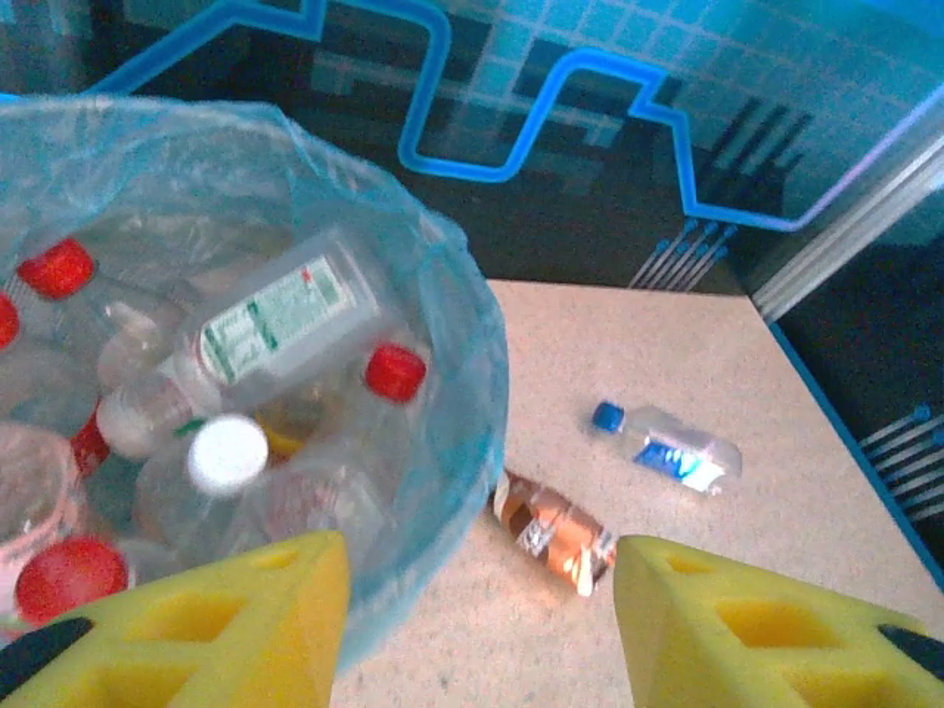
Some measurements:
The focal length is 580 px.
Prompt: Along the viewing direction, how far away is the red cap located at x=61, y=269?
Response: 274mm

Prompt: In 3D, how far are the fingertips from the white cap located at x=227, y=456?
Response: 185mm

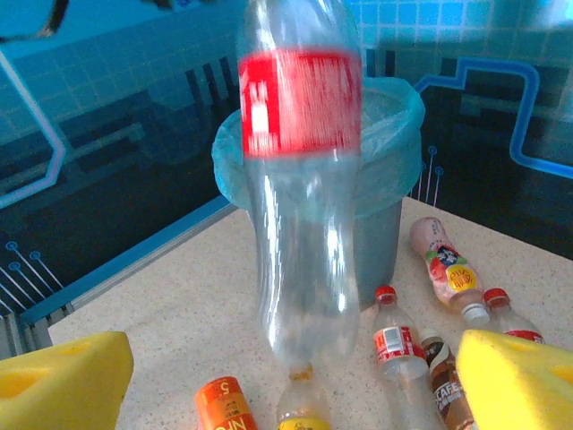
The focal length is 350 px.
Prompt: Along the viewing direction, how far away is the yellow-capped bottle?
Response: 408mm

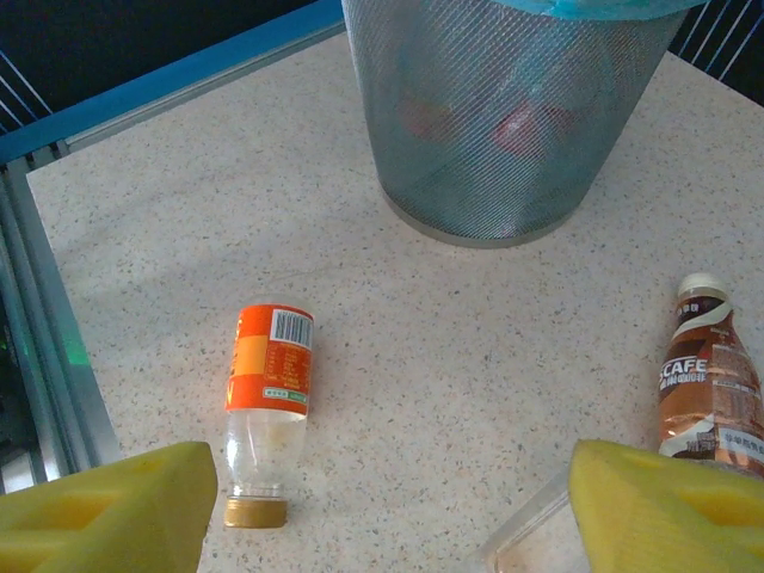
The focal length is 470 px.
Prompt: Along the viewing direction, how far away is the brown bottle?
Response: 288mm

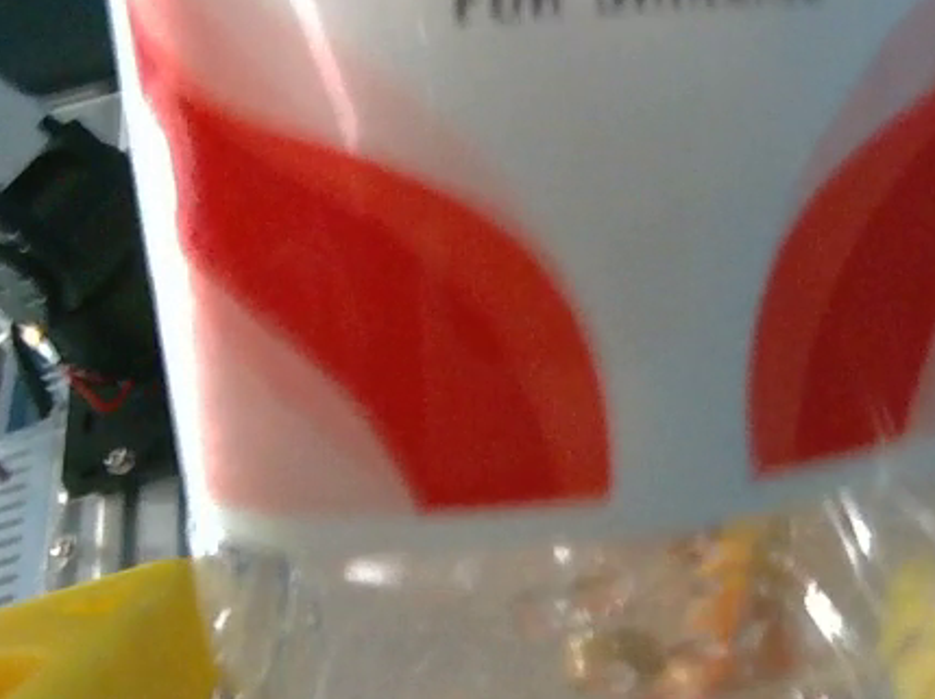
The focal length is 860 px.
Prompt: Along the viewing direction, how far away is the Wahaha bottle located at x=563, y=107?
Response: 61mm

